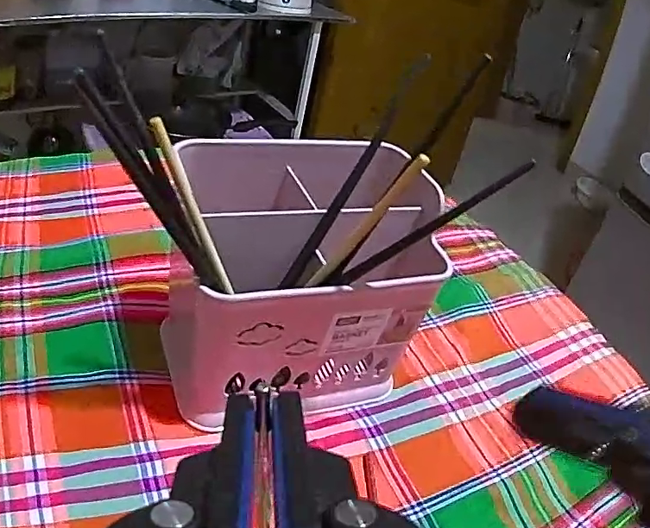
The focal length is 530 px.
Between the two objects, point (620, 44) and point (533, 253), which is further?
point (620, 44)

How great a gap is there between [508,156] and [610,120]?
668 mm

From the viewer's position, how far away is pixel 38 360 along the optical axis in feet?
0.968

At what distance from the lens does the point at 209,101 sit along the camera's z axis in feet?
4.849

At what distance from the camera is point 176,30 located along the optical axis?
58.86 inches

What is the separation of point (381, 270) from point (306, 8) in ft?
3.886

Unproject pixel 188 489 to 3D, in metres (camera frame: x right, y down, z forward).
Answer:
(-0.023, 0.040, 0.085)

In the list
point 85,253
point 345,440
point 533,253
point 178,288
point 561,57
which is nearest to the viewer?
point 178,288

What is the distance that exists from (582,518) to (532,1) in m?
3.684

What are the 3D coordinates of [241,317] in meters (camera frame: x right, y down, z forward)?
(-0.040, 0.026, 0.252)

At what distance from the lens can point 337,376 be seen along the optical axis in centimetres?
32.6

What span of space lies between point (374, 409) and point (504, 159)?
9.141ft

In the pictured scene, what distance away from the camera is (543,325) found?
45.2cm

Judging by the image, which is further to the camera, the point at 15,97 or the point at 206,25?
the point at 206,25

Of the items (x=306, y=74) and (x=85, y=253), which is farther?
(x=306, y=74)

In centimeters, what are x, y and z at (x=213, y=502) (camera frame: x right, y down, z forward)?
(-1.8, 4.0, 8.1)

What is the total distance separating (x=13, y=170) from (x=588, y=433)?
1.789 feet

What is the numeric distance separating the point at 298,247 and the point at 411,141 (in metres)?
1.795

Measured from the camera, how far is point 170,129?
1.351 metres

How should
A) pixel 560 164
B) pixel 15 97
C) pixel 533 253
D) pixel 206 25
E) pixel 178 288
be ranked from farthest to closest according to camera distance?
pixel 560 164 → pixel 533 253 → pixel 206 25 → pixel 15 97 → pixel 178 288

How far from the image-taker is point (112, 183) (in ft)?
1.625

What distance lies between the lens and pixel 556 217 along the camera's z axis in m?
2.413

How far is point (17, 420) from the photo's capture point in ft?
0.848
